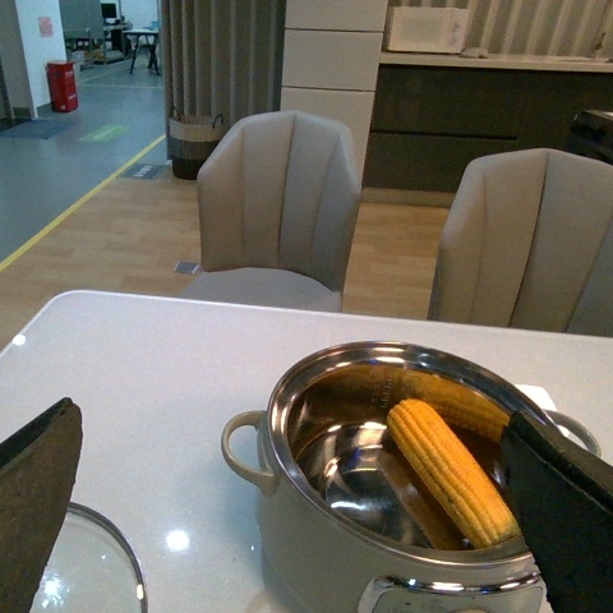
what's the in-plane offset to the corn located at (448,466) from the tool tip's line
right: 0.166 meters, then down: 0.259 meters
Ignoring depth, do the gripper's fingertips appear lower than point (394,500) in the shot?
no
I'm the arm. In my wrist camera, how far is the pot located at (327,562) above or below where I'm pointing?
down: 0.253 meters
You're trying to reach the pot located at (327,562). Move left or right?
right
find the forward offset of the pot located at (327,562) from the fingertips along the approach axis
0.140 meters
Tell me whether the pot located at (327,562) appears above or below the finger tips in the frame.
below
